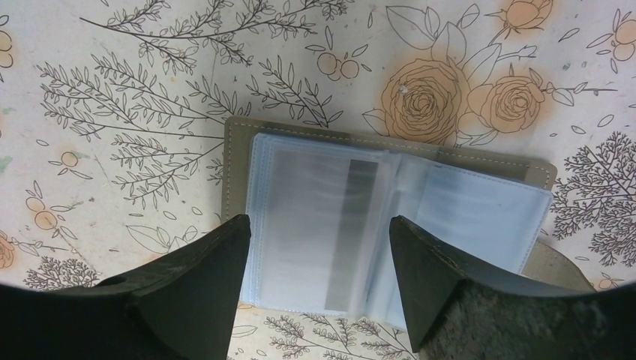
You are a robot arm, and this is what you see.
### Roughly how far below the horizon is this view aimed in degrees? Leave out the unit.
71

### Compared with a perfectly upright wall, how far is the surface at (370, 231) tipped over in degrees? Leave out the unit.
75

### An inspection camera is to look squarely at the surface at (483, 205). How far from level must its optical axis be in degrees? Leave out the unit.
75

